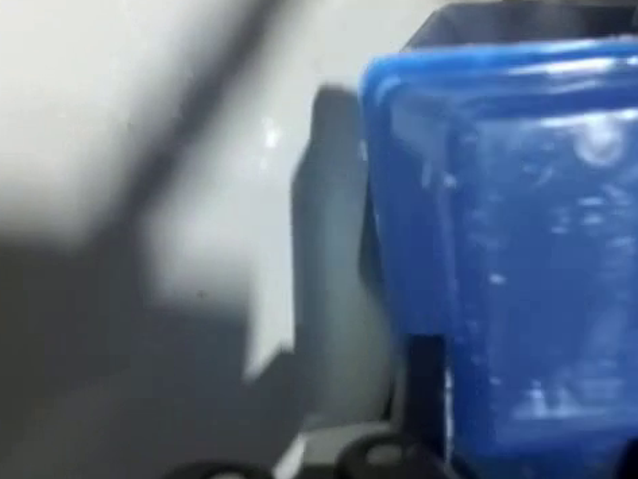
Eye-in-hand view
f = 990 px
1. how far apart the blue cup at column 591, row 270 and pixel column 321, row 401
About 8.9 cm, straight-line.
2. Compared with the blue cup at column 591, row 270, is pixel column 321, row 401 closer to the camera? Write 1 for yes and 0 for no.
0
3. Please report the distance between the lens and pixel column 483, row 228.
Roughly 15.7 cm.
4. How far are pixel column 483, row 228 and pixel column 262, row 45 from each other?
Around 5.9 cm, point to point.
